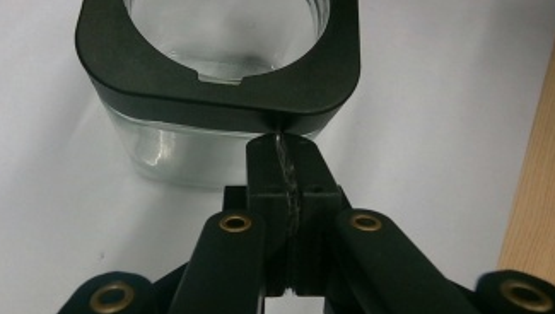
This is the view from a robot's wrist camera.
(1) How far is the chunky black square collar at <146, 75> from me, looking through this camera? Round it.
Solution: 9 centimeters.
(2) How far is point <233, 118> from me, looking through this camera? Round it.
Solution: 10 centimeters.
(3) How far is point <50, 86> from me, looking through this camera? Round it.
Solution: 17 centimeters.
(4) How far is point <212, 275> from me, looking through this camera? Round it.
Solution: 6 centimeters.
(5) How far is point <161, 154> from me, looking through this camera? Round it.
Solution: 16 centimeters.
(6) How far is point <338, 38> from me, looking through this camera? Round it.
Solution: 10 centimeters.
